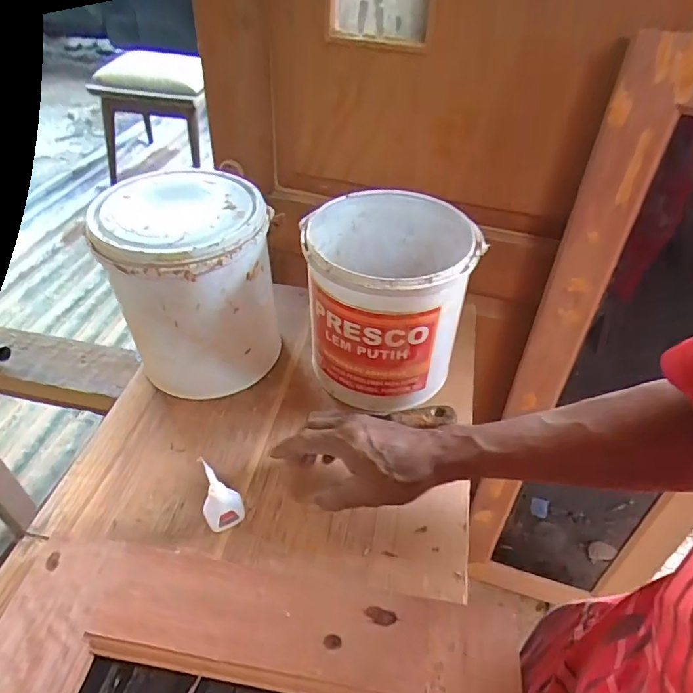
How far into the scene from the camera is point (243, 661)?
364 millimetres

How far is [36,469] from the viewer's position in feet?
4.100

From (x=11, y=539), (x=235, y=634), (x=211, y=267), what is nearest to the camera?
(x=235, y=634)

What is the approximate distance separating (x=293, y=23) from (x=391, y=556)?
709mm

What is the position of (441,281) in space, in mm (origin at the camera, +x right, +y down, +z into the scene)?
(89, -60, 456)

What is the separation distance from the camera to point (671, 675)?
0.261 meters

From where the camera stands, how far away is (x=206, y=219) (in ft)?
1.595

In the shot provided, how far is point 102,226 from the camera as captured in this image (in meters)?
0.480

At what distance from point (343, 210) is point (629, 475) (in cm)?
39.1

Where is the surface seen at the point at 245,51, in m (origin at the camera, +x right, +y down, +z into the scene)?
(-0.151, -0.441, 0.730)

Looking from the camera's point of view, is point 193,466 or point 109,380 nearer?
point 193,466

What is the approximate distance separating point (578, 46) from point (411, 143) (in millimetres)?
278

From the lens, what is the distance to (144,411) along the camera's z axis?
57.0 cm

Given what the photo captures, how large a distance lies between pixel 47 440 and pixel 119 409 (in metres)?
0.932

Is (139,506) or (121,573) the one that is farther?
(139,506)

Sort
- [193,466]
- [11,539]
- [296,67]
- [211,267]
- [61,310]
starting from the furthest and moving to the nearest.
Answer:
[61,310] > [11,539] > [296,67] > [193,466] > [211,267]

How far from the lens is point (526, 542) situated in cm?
118.7

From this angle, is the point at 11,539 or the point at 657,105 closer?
the point at 657,105

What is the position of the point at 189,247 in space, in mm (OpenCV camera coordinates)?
(-146, -92, 454)

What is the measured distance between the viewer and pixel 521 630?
1.242 meters

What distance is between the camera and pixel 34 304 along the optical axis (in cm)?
174.6

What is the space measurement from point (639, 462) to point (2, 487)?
113.1 centimetres

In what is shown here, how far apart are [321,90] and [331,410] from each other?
566mm
